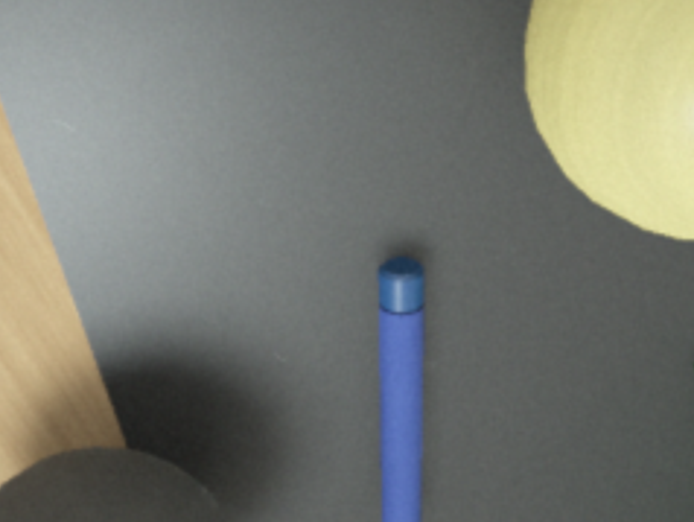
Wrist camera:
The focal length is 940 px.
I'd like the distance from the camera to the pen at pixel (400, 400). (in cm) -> Around 21.3 centimetres
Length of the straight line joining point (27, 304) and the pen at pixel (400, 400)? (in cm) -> Around 8.7 centimetres
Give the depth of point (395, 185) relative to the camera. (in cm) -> Around 19.8 centimetres
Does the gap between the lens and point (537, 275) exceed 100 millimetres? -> Yep
